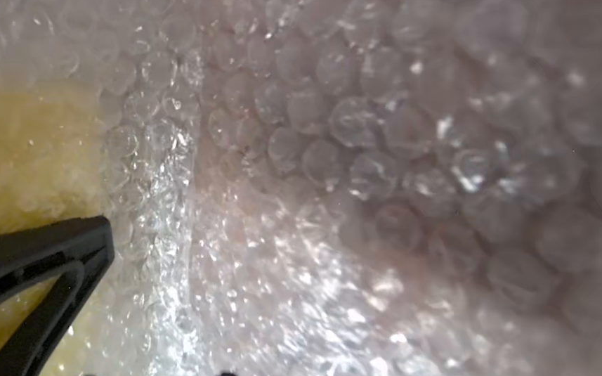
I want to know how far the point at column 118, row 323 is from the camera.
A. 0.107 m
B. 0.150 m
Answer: B
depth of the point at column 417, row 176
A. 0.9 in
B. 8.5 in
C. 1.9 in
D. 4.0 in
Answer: D
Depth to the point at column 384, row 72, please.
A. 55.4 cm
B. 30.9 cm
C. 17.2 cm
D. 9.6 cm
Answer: D
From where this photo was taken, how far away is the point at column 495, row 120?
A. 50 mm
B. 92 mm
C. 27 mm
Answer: B
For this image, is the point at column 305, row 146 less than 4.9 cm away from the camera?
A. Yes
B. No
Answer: B
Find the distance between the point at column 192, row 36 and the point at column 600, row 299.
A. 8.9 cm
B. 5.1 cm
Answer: A
